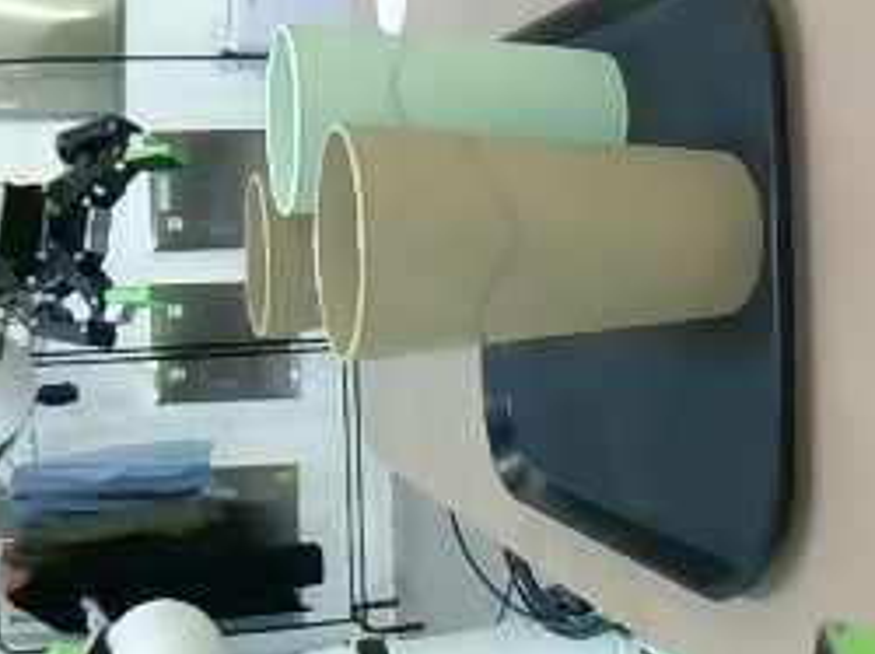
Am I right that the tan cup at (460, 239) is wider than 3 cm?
yep
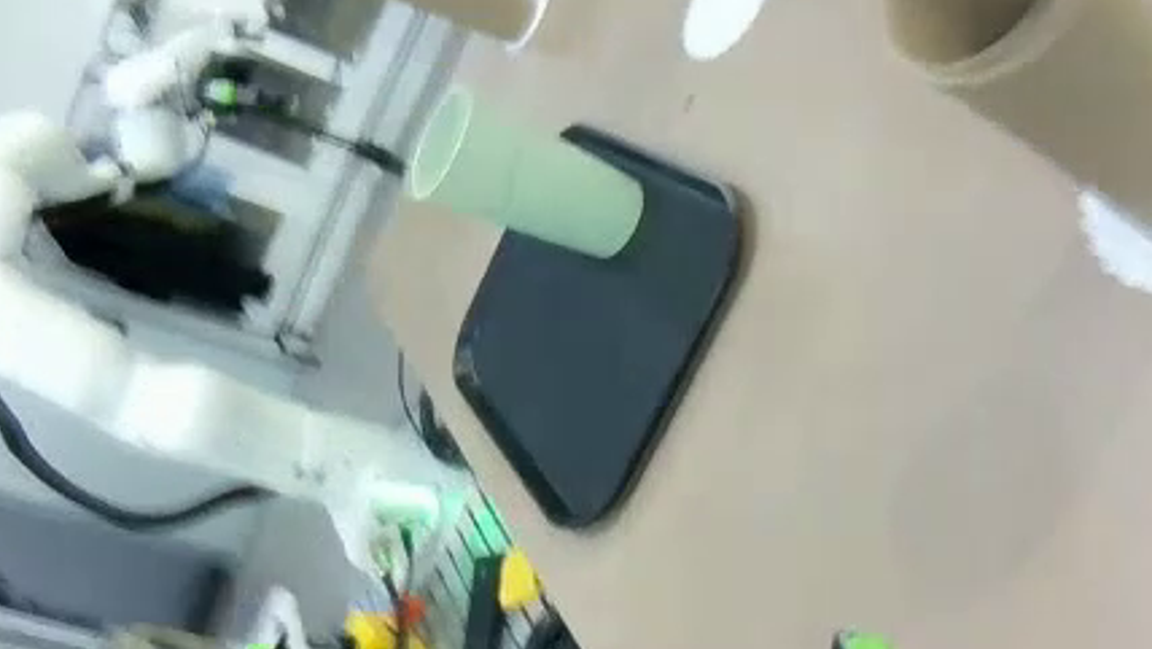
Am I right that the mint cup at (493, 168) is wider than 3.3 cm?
yep
